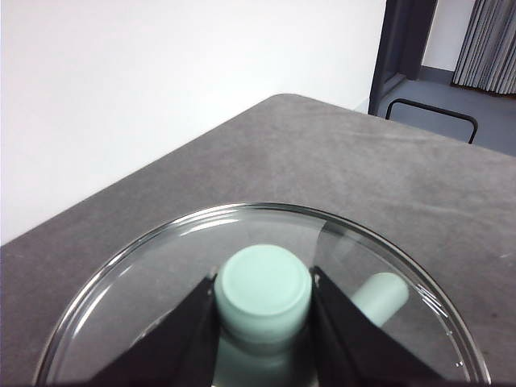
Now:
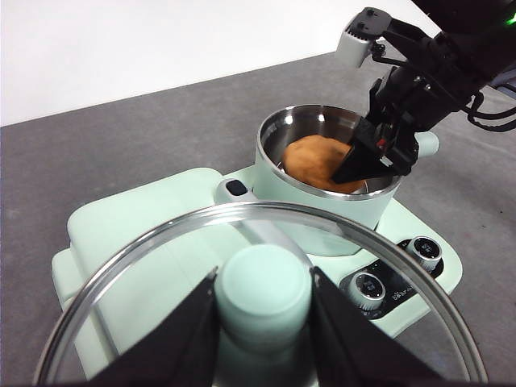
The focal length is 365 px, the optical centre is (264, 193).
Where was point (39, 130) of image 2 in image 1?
out of view
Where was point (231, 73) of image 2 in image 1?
[88, 195]
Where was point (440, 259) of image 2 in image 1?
out of view
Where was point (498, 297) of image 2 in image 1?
out of view
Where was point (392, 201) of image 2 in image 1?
out of view
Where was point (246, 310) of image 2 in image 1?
moved
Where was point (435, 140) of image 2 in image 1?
[406, 286]
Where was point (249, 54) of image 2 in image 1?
[107, 163]
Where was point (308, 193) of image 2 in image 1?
out of view
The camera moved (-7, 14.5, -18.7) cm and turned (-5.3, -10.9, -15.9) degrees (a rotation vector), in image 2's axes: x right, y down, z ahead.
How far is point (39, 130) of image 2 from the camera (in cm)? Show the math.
Same point in image 1: out of view, so can't triangulate
Depth: about 57.3 cm
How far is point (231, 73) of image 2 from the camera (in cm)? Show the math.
Same point in image 1: (88, 195)
Lens distortion: small
Corrected for the turn = (88, 195) rotated by (5.3, 10.9, 15.9) degrees = (176, 126)
Parallax in x = 176 - 231 = -55 px
Pixels from centre = 176 - 264 = -88 px
Depth = (focal length * move right - pixels from centre * move ahead) / parallax = (365 * (-7) - (-88) * (-18.7)) / (-55) = (-2555 - 1645.6) / (-55) = -4200.6 / (-55) = 76.4 cm
